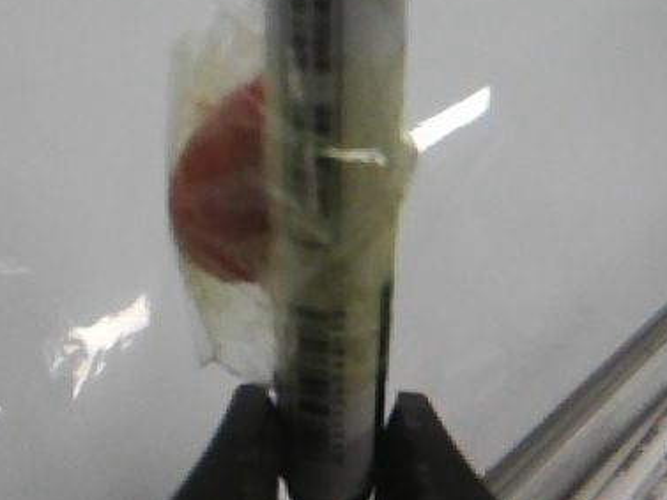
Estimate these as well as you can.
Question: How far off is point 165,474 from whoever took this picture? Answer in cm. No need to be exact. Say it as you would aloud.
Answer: eighteen centimetres

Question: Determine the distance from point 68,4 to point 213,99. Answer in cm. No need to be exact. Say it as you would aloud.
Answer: ten centimetres

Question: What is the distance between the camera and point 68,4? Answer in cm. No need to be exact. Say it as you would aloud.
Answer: nineteen centimetres

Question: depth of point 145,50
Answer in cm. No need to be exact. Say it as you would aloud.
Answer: nineteen centimetres

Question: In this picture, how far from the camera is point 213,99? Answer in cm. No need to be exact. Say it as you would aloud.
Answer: ten centimetres

